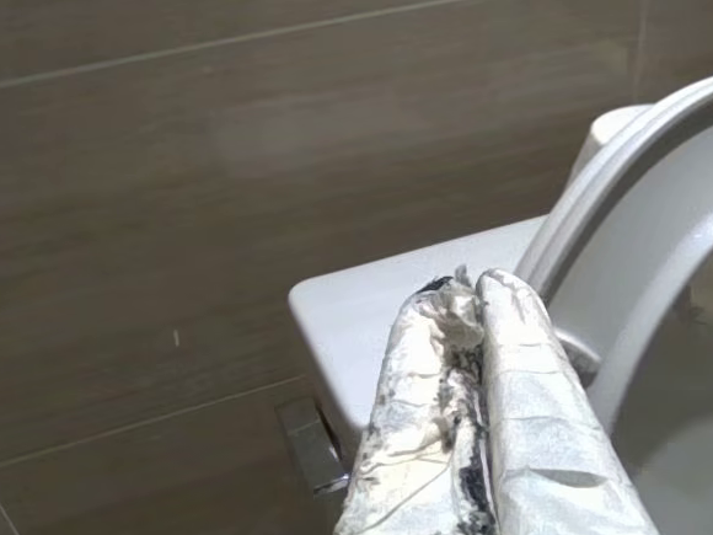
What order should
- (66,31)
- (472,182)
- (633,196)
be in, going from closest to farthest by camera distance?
(633,196) → (66,31) → (472,182)

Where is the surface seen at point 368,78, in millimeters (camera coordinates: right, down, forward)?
(11, -153, 667)

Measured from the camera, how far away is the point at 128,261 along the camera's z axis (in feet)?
2.211

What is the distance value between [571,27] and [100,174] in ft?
1.355

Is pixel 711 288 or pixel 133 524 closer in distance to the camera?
pixel 711 288

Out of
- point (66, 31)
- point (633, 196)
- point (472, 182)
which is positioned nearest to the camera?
point (633, 196)

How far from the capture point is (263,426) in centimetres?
80.0

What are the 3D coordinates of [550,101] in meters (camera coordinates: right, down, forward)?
(0.177, -0.150, 0.731)

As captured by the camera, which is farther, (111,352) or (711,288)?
(111,352)

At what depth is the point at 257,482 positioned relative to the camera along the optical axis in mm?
831

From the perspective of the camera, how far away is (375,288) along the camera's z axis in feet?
1.865

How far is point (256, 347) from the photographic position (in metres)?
0.755

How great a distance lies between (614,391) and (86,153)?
0.434 metres

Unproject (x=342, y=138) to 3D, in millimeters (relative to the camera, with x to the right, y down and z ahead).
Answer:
(-10, -108, 685)

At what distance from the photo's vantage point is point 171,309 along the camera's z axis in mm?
709

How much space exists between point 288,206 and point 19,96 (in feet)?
0.727

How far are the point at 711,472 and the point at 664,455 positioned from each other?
47 millimetres

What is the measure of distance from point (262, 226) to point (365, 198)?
95mm

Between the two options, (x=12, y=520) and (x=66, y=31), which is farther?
(x=12, y=520)

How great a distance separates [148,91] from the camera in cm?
61.7

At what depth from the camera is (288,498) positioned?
85.9 centimetres

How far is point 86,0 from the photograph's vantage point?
1.893ft

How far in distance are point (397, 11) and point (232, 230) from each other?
0.732ft
